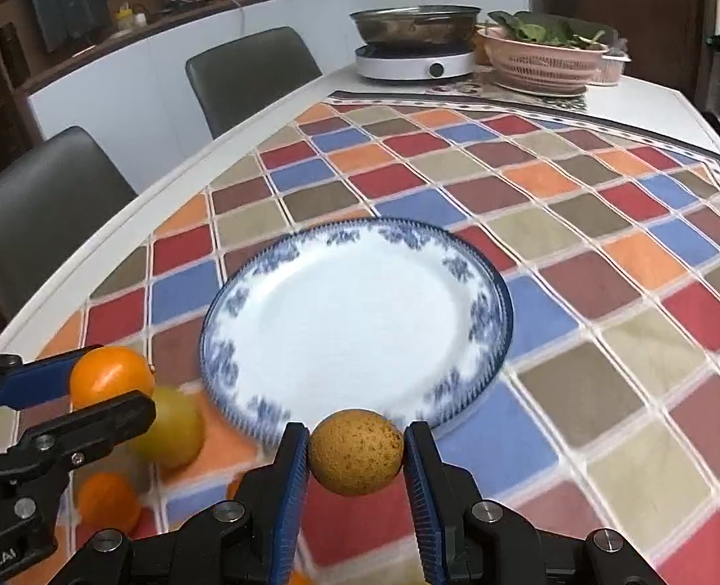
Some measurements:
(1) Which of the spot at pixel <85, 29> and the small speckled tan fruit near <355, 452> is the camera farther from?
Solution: The spot at pixel <85, 29>.
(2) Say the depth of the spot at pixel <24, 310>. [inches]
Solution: About 14.6 in.
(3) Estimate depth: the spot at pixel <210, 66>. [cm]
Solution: About 78.1 cm.
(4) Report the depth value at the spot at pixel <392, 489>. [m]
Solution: About 0.198 m.
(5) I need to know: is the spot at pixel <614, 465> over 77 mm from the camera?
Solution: Yes.
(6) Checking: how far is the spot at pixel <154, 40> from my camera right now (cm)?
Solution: About 90.4 cm.
